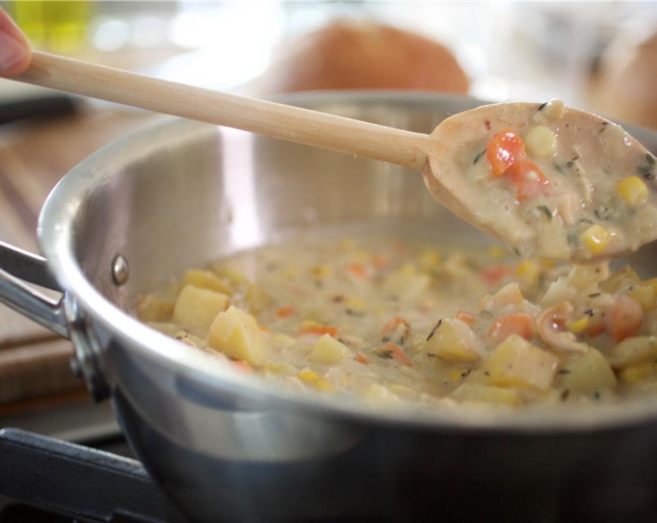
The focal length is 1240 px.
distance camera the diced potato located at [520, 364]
~40.7 centimeters
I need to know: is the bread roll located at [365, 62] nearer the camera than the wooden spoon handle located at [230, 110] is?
no
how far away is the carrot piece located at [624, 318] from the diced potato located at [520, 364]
~4.7 centimeters
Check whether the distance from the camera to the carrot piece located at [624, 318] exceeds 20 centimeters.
yes
